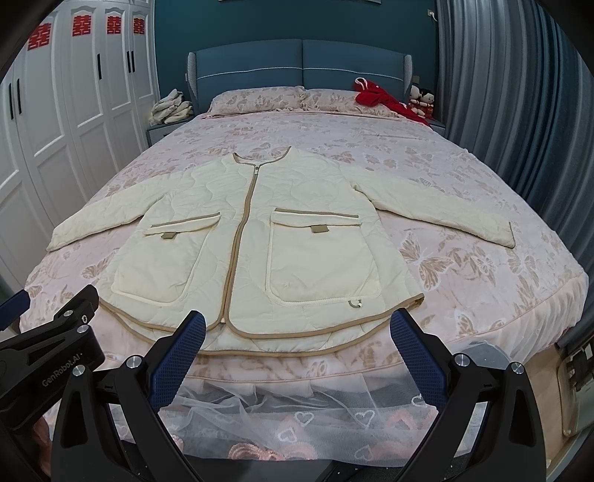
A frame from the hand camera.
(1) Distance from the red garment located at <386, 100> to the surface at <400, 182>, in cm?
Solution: 128.6 centimetres
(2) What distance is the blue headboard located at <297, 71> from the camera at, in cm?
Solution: 145.4 centimetres
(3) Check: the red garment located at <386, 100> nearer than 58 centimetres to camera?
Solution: no
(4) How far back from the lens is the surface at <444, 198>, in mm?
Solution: 496 millimetres
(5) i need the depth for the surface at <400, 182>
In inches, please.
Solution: 21.1 inches
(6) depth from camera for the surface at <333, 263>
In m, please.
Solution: 0.323 metres
